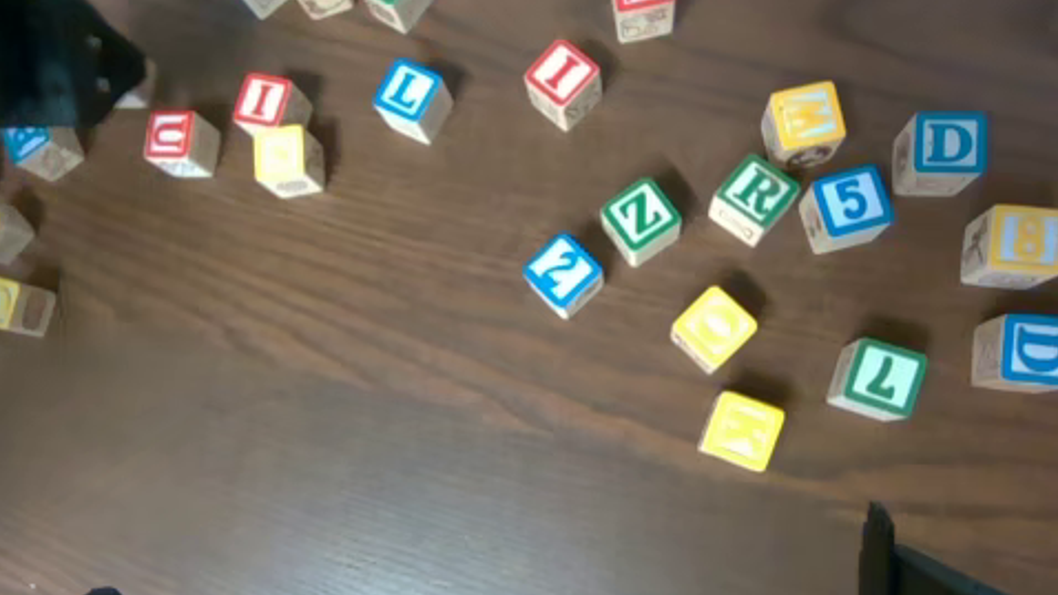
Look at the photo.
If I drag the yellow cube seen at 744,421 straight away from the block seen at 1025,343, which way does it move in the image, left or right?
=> left
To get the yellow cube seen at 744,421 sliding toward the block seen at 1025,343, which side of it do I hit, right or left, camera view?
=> left
